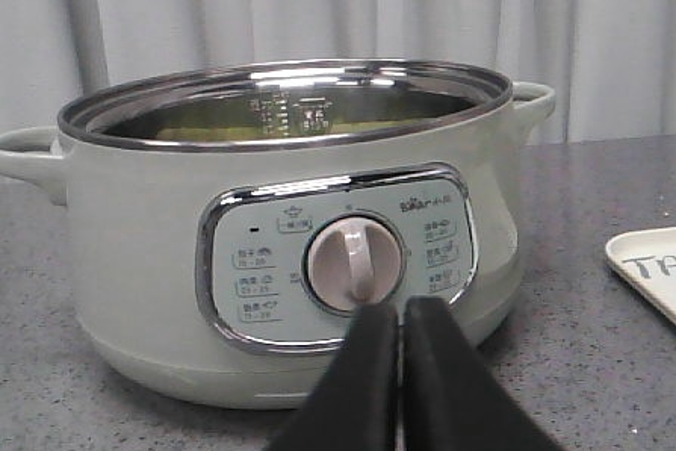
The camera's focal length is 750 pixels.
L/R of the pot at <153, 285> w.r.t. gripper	left
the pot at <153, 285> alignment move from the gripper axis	left by 97 mm, down by 91 mm
